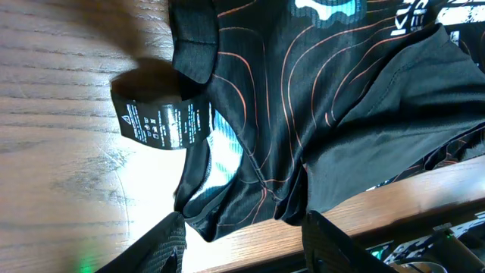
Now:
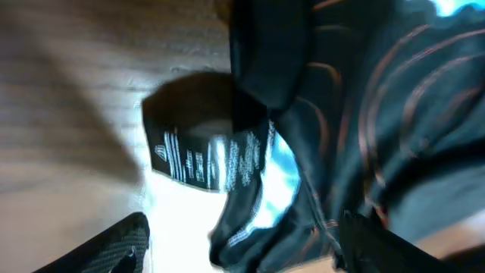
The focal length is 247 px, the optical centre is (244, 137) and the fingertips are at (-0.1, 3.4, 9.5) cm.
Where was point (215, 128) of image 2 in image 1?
[169, 102]
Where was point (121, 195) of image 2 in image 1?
[99, 155]
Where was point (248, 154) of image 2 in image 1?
[191, 119]
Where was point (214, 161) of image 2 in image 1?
[165, 124]
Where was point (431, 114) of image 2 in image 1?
[329, 90]
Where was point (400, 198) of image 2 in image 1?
[316, 156]
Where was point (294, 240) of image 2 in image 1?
[244, 197]
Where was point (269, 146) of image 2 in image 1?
[211, 115]
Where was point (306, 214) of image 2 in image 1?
[250, 174]
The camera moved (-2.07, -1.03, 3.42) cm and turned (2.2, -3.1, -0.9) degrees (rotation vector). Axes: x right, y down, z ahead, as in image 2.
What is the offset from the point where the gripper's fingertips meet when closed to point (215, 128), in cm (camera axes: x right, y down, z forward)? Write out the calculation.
Match in image 1: (169, 102)
Lens distortion: small
With the camera's turn undone = (169, 102) rotated by (-2.2, 3.1, 0.9) degrees = (184, 111)
Shift in x = 184 − 215 = -31 px
Pixels from centre = 184 − 244 = -60 px
Depth = (focal length × move right − pixels from centre × move ahead) ÷ shift = (247 × (-2.07) − (-60) × 3.42) ÷ (-31) = (-511.29 − (-205.2)) ÷ (-31) = -306.09 ÷ (-31) = 9.9 cm
Right of the camera = (x − centre x) × depth ÷ focal length = (215 − 244) × 9.9 ÷ 247 = -1.2 cm
Down from the camera = (y − centre y) × depth ÷ focal length = (128 − 137) × 9.9 ÷ 247 = -0.4 cm
From the fingertips = (right, down, depth) − fingertips = (-1.2, -0.4, 9.9) − (-0.1, 3.4, 9.5) = (-1.1, -3.8, 0.4) cm
Between the fingers? no
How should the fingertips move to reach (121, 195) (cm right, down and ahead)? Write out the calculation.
Match in image 1: (99, 155)
Lens distortion: small
With the camera's turn undone = (99, 155) rotated by (-2.2, 3.1, 0.9) degrees = (116, 162)
Shift in y = 162 − 195 = -33 px
Pixels from centre = 162 − 137 = 25 px
Depth = (focal length × move down − pixels from centre × move ahead) ÷ shift = (247 × (-1.03) − 25 × 3.42) ÷ (-33) = (-254.41 − 85.5) ÷ (-33) = -339.91 ÷ (-33) = 10.3 cm
Right of the camera = (x − centre x) × depth ÷ focal length = (121 − 244) × 10.3 ÷ 247 = -5.1 cm
Down from the camera = (y − centre y) × depth ÷ focal length = (195 − 137) × 10.3 ÷ 247 = 2.4 cm
From the fingertips = (right, down, depth) − fingertips = (-5.1, 2.4, 10.3) − (-0.1, 3.4, 9.5) = (-5.0, -1.0, 0.8) cm
Between the fingers? no
